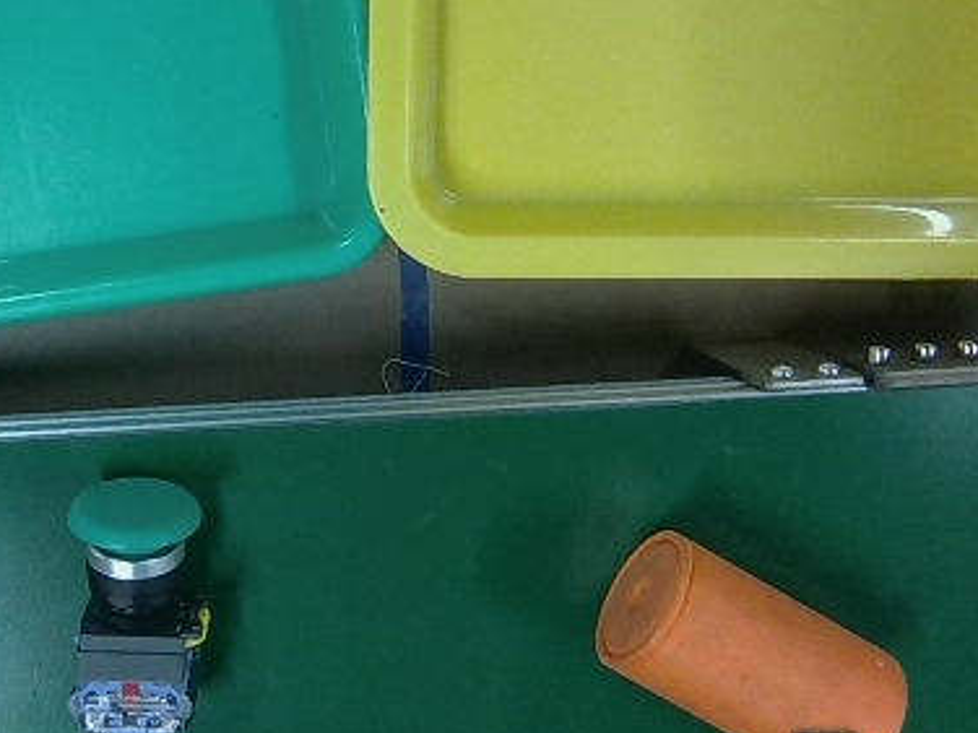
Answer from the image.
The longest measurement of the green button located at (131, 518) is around 0.039 m.
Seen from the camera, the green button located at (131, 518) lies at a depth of 0.361 m.
